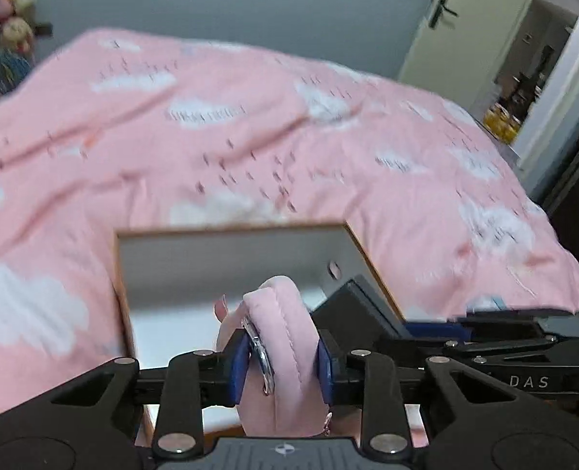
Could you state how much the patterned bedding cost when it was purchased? The price of the bedding cannot be determined from the photo.
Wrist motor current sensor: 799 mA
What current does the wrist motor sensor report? The wrist motor sensor reports a current of 799 mA.
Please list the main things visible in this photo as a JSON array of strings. ["pink item with a metallic strip", "open box", "dark grey object", "cloud-patterned bedding", "black gripper", "wall"]
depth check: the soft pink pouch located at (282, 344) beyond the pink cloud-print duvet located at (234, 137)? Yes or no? No
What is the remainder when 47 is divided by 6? Five
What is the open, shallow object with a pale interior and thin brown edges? An open box or tray
